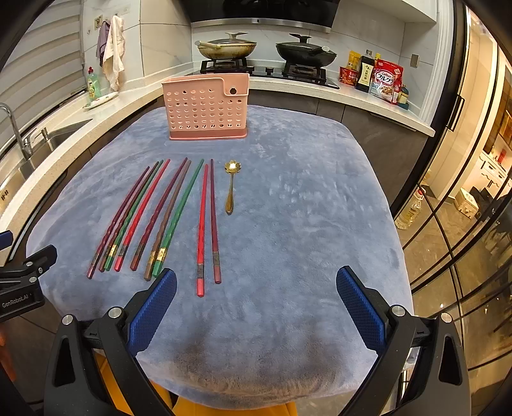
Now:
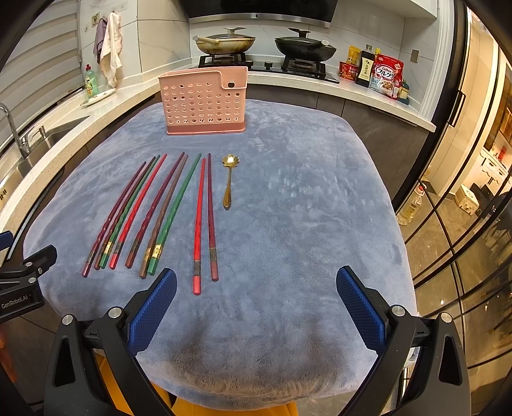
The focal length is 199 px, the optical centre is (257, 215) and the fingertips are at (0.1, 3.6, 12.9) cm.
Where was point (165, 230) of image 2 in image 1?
[169, 234]
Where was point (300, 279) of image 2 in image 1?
[300, 283]
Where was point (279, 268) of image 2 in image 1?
[280, 271]
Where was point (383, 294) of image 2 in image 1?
[383, 295]
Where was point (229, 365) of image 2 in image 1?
[232, 364]
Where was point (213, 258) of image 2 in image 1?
[216, 262]
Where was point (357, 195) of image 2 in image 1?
[356, 200]
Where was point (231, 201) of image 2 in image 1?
[233, 206]
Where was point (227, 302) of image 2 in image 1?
[229, 304]
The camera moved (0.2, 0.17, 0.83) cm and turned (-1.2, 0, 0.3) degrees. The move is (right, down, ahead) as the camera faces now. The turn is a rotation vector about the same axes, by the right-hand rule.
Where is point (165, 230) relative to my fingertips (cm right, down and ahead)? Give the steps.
Match in image 1: (169, 234)
Lens distortion: small
Without the rotation = (169, 234) rotated by (1.2, 0, -0.3) degrees = (169, 230)
Shift in x = 169 - 165 = 4 px, too small to triangulate
Depth ≈ 23.6 cm
Right of the camera ≈ -11.7 cm
Down from the camera ≈ 2.0 cm
From the fingertips = (right, down, depth) - fingertips = (-11.7, 2.0, 23.6) - (0.1, 3.6, 12.9) = (-11.8, -1.6, 10.7) cm
Would closing now pinch that exact spot? no
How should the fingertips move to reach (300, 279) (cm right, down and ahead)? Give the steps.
Match in image 1: (300, 283)
Lens distortion: small
Without the rotation = (300, 283) rotated by (1.2, 0, -0.3) degrees = (300, 278)
Shift in y = 278 - 279 = -1 px, too small to triangulate
Depth ≈ 21.1 cm
Right of the camera ≈ 4.9 cm
Down from the camera ≈ 7.2 cm
From the fingertips = (right, down, depth) - fingertips = (4.9, 7.2, 21.1) - (0.1, 3.6, 12.9) = (4.8, 3.6, 8.2) cm
Would closing now pinch that exact spot? no
